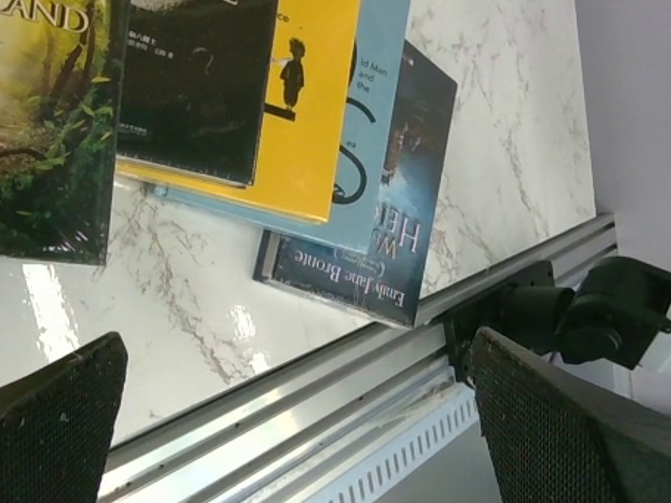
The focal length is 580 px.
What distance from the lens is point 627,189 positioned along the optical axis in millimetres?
779

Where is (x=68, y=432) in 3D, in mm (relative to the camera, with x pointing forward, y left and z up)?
(110, 53, -36)

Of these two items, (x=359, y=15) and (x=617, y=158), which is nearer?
(x=359, y=15)

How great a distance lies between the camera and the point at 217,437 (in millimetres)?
362

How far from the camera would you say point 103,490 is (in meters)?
0.31

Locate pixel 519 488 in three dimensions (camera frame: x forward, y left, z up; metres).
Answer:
(0.118, -0.038, -0.049)

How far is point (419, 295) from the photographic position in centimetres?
50.7

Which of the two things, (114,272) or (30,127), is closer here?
(30,127)

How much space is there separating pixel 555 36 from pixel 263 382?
54.4cm

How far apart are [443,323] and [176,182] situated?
30.0 cm

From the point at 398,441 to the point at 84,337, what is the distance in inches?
11.08

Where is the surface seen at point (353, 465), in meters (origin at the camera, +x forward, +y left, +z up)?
(0.440, -0.013, -0.165)

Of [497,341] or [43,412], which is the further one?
[497,341]

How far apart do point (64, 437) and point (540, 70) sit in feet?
2.18

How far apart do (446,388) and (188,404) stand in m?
0.26

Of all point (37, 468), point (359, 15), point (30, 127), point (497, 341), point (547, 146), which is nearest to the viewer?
point (37, 468)

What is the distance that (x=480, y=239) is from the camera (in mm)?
574

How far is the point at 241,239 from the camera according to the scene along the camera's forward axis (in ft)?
1.23

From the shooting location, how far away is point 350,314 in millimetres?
448

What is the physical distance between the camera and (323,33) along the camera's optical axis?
367mm

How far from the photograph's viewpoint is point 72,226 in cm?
25.5

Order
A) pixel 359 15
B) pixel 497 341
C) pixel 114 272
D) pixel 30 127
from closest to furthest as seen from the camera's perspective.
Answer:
1. pixel 497 341
2. pixel 30 127
3. pixel 114 272
4. pixel 359 15

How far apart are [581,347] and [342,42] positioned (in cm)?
31.9
